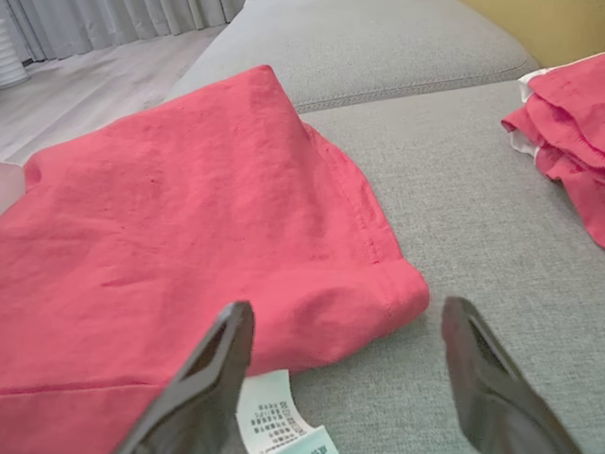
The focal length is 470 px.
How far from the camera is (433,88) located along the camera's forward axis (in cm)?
62.5

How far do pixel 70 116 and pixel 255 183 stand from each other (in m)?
2.20

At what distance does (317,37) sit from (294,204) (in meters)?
0.58

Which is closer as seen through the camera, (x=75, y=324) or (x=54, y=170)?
(x=75, y=324)

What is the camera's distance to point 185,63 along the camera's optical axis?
267.2 centimetres

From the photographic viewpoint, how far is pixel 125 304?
18.8cm

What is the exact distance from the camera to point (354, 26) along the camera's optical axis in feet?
2.58

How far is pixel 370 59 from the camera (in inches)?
25.88

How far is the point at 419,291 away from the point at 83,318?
0.13 metres

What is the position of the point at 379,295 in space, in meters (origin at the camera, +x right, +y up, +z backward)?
(0.030, -0.027, -0.178)

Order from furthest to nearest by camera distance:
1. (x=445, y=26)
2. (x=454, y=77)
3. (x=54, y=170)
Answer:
1. (x=445, y=26)
2. (x=454, y=77)
3. (x=54, y=170)

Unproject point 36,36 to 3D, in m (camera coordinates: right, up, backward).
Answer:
(-1.938, 1.383, -3.687)

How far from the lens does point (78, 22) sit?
3.64m

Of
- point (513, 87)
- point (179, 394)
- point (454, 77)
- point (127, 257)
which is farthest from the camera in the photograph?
point (454, 77)

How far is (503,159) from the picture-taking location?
11.33 inches

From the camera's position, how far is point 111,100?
228.5cm

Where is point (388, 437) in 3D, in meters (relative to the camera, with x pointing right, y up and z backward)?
(0.030, -0.074, -0.156)

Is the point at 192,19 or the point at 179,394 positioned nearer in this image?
the point at 179,394

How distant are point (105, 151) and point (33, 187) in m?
0.04

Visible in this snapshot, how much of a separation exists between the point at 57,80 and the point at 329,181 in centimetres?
317.2

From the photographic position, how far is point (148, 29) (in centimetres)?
364.6

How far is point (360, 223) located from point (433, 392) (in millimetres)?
108

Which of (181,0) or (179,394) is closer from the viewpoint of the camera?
(179,394)
